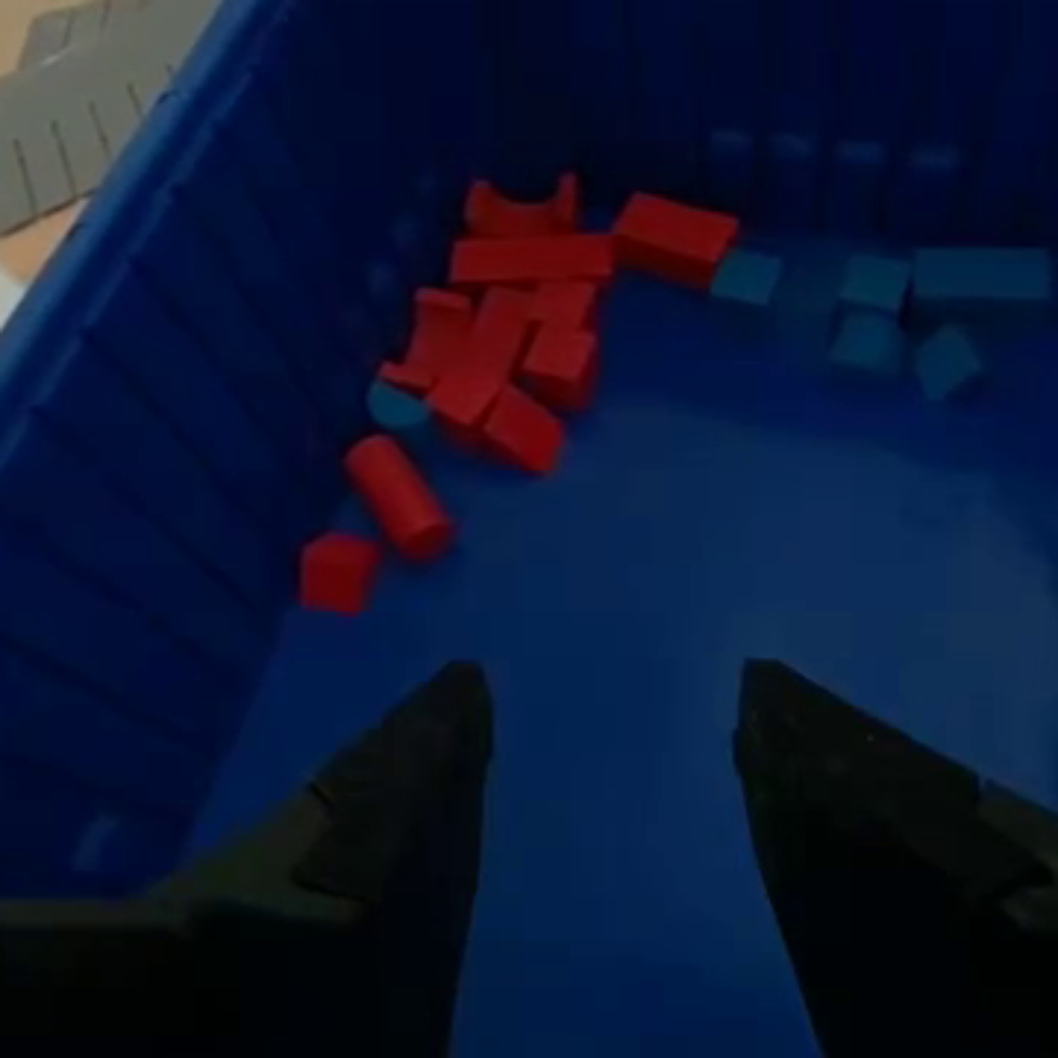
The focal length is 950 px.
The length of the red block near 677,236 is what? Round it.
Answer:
2 in
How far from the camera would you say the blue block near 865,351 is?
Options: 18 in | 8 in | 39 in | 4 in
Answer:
18 in
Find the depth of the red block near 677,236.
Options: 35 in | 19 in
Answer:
19 in
